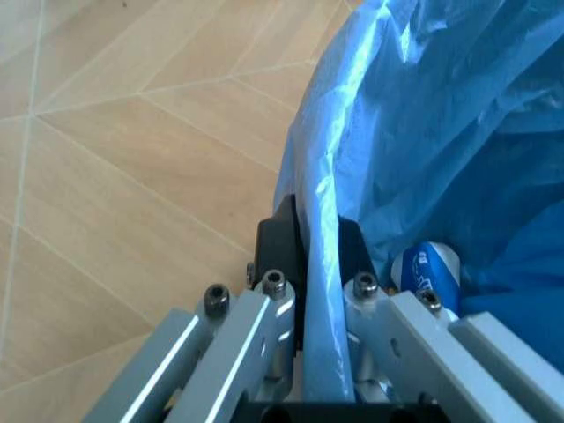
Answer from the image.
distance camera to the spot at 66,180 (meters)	0.508
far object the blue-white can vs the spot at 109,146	spot at 109,146
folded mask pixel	Not in this picture.
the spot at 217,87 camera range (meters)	0.646
